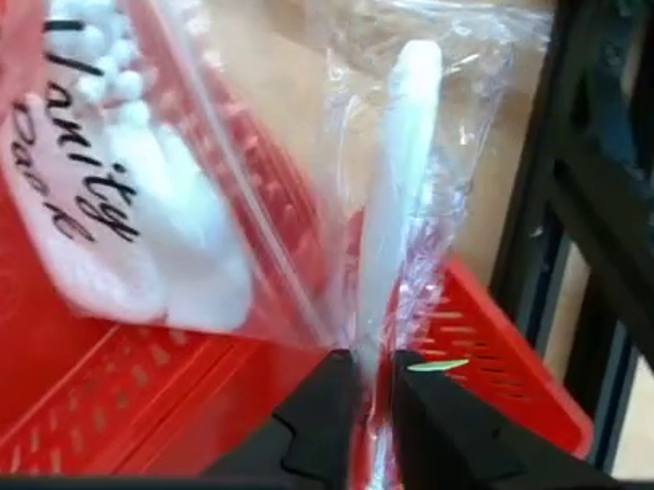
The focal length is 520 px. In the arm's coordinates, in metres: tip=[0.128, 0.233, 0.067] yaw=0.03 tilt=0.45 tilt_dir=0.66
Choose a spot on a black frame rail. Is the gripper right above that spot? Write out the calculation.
Black frame rail: pixel (645, 264)
Where the gripper would land: (272, 312)
Gap right in the picture ≈ 0.101 m
Gap up in the picture ≈ 0.019 m
Picture right, in the arm's axes = (cos(yaw), sin(yaw)) = (cos(0.03), sin(0.03)) = (1.000, 0.030)
Picture up, in the arm's axes = (-sin(yaw), cos(yaw)) = (-0.030, 1.000)
Move = gap right × picture right + gap up × picture up = 0.101 × (1.000, 0.030) + 0.019 × (-0.030, 1.000) = (0.100, 0.022) m
Goal = tip + move = (0.128, 0.233) + (0.100, 0.022) = (0.228, 0.255) m
Length of the move = √(0.100² + 0.022²) = 0.102 m
Lined up (within 0.02 m)? 0.102 ≥ 0.02, so no
